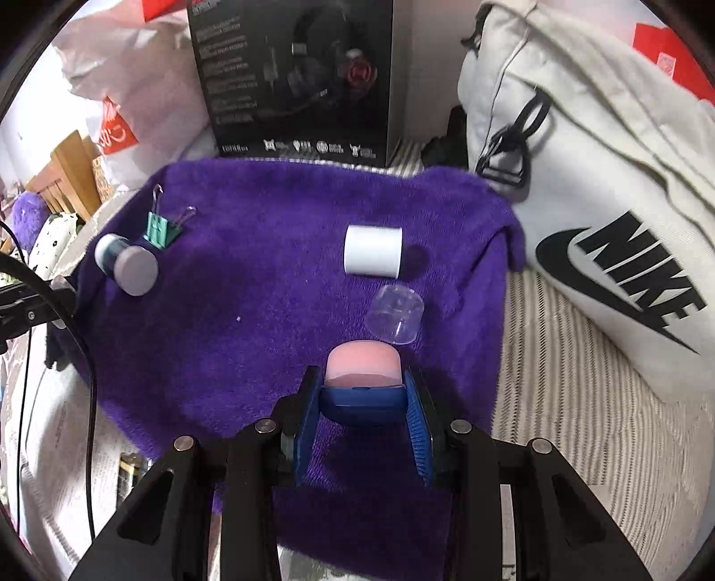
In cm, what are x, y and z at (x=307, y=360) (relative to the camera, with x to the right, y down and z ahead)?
(-2.9, 2.9, 13.9)

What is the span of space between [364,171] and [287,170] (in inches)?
2.41

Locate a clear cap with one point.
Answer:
[396, 321]

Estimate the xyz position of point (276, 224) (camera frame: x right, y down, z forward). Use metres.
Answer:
(-0.065, -0.060, 0.195)

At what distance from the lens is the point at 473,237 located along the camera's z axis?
0.496 feet

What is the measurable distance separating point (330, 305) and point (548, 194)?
0.470 ft

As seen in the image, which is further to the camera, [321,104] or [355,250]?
[321,104]

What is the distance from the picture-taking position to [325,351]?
141 mm

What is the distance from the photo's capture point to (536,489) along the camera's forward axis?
48mm

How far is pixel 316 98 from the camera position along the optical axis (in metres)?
0.196

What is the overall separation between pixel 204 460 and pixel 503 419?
0.137 metres

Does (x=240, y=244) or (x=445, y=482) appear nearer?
(x=445, y=482)

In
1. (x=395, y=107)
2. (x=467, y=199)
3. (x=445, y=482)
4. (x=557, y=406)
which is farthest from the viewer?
(x=395, y=107)

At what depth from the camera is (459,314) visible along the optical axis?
0.484ft

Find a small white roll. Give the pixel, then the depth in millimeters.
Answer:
(373, 250), 148 millimeters

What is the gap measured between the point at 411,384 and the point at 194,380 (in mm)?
118

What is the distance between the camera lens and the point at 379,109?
19.4 cm

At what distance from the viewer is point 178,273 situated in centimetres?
17.2

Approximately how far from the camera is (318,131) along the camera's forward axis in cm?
22.5
